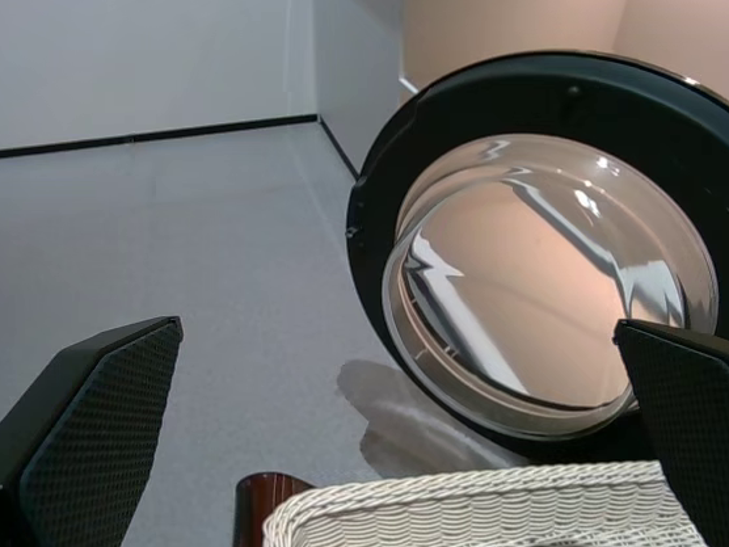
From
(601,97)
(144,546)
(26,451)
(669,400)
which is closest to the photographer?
(26,451)

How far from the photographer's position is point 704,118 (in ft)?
1.056

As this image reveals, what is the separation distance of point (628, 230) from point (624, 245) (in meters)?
0.012

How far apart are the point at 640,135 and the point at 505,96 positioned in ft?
0.300

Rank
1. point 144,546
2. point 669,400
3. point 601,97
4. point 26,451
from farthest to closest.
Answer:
point 144,546
point 601,97
point 669,400
point 26,451

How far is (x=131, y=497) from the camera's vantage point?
8.4cm

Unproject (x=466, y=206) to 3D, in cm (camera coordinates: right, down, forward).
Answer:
(7.9, -5.2, 40.8)

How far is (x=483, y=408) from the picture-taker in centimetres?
48.0

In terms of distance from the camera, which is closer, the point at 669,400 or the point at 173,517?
the point at 669,400

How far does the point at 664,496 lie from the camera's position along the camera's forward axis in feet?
1.228

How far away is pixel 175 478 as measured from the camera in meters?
0.707

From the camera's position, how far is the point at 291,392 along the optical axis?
835 mm

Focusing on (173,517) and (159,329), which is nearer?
(159,329)

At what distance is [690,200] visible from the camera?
34.7 cm

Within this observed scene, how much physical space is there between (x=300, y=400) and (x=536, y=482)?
1.724 feet

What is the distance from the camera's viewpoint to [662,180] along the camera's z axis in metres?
0.348

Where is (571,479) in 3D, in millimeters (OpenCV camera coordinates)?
(142, 142, 354)

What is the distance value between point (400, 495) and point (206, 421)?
20.87 inches

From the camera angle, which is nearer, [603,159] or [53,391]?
[53,391]

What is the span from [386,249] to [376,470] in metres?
0.396

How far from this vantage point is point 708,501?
3.42 inches

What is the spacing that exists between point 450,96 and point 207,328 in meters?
0.680

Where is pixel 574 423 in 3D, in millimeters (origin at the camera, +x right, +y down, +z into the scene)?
(177, 126, 436)
